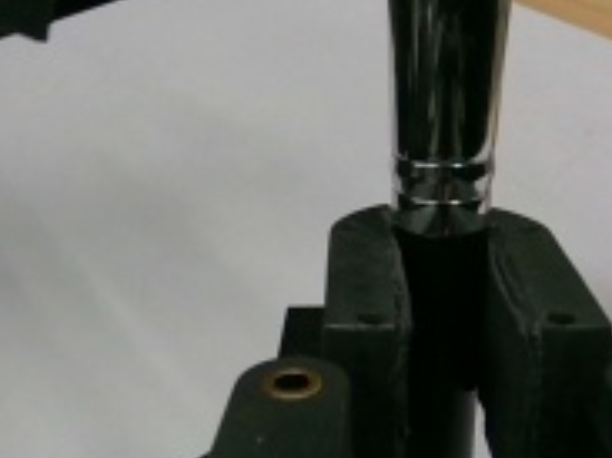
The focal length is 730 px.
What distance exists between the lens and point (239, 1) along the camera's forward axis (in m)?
0.547

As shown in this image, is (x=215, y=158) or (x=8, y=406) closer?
(x=8, y=406)

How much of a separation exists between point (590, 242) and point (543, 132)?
0.088 metres

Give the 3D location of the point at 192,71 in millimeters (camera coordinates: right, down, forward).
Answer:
(-71, -100, 470)

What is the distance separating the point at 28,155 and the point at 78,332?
0.482 ft

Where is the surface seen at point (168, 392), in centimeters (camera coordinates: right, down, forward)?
(-5.1, 6.2, 28.0)

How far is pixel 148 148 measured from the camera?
40.8cm

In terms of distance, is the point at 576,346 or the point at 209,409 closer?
the point at 576,346

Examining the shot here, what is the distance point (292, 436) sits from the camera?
0.061m

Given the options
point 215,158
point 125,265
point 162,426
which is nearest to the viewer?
point 162,426

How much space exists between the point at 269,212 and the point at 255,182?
2.7cm

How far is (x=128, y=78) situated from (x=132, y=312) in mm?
209

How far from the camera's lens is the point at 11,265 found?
346 millimetres

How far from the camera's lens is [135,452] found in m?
0.261

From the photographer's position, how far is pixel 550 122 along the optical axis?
15.25 inches

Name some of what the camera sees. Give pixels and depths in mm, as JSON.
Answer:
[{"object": "silver ferrule", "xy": [446, 25], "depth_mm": 78}]

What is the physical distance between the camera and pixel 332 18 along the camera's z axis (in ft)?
1.674

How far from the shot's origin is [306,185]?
1.206ft
